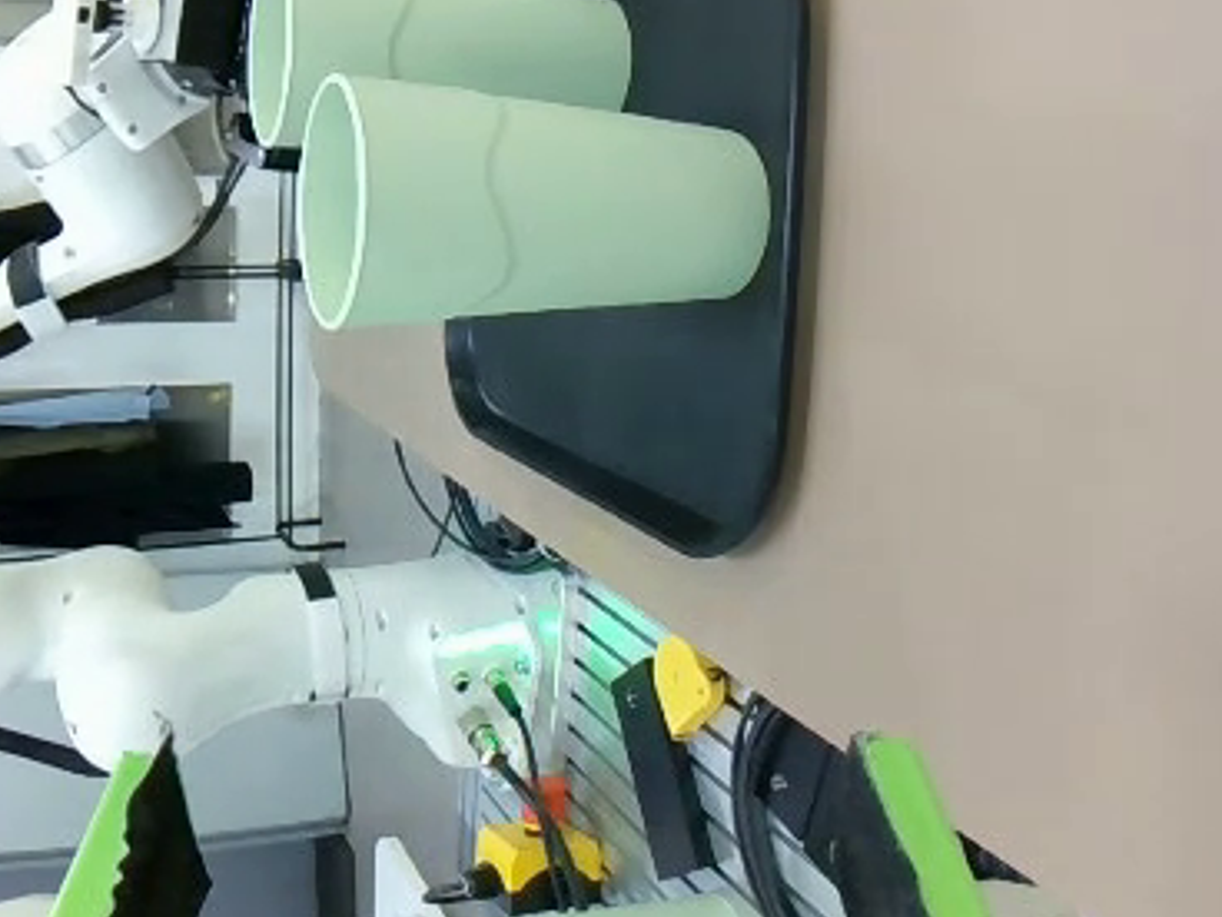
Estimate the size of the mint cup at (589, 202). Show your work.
True size ≈ 17.3 cm
Edge pixels: (300, 202), (768, 202)
Apparent size = 768 - 300 = 468 px
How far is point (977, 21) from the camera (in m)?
0.327
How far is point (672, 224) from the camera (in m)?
0.416
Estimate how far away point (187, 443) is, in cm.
405.2
